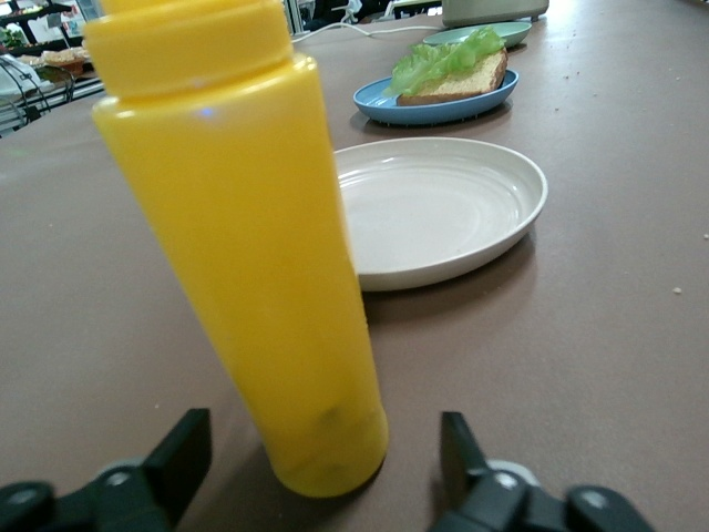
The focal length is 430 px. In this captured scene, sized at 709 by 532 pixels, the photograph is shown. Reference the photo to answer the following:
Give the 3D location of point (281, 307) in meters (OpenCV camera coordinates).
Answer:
(-0.018, 0.009, 0.102)

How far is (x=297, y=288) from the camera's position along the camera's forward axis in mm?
101

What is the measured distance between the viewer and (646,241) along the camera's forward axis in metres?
0.240

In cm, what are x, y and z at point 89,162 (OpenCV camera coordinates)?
(-35.4, -13.9, 56.1)

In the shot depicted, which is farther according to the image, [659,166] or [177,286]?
[659,166]

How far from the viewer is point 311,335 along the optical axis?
0.109 m

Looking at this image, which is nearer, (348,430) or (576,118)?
(348,430)

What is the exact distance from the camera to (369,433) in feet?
0.459

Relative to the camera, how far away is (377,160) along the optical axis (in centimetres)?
36.3

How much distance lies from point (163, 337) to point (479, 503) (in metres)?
0.193

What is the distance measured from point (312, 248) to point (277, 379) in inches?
1.53

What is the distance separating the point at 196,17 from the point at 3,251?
1.342 feet

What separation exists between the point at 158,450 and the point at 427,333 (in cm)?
12.6

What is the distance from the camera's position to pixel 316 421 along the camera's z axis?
12.5 cm

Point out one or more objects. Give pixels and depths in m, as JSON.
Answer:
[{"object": "yellow bottle", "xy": [249, 237], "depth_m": 0.091}]

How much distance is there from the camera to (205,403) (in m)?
0.191

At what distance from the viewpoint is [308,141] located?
3.53 inches

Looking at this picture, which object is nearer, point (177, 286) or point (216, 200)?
point (216, 200)
